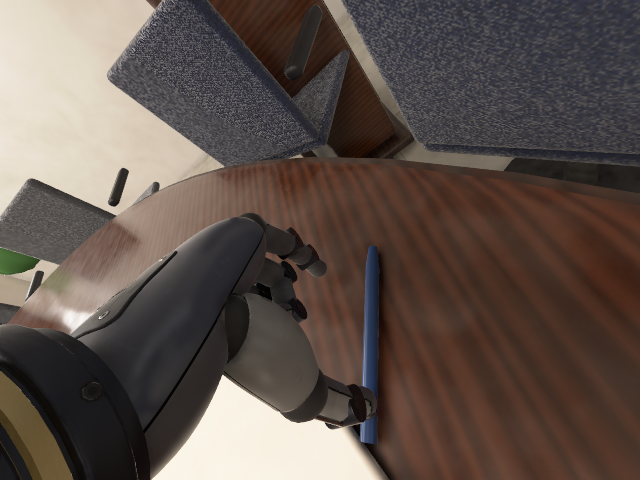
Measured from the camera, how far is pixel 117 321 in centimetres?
7.6

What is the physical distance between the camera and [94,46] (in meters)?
2.05

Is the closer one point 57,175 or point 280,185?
point 280,185

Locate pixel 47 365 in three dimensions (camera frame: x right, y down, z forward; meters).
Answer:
(-0.050, 0.023, 0.053)

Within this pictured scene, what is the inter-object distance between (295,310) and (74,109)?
3065 millimetres

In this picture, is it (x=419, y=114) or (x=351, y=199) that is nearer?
(x=351, y=199)

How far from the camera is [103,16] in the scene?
6.390 ft

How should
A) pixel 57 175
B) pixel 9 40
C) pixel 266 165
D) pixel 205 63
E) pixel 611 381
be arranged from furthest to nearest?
pixel 57 175, pixel 9 40, pixel 205 63, pixel 266 165, pixel 611 381

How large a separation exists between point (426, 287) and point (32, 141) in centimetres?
336.2

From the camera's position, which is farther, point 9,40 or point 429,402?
point 9,40

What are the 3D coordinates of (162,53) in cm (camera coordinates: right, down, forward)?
(-37.3, -44.1, 68.2)

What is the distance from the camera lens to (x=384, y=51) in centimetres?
43.4

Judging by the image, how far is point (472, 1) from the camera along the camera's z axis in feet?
1.03

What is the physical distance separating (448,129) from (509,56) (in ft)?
0.56

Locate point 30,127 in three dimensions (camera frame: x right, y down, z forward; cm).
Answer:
(-230.7, -89.7, 229.7)

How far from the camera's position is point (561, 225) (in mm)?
192

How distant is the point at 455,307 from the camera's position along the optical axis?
0.687ft

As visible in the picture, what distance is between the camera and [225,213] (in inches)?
18.96

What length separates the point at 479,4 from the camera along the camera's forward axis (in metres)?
0.31

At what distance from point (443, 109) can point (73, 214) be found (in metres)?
1.50

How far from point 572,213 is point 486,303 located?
0.08 meters

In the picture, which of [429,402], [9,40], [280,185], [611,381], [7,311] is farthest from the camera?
[9,40]
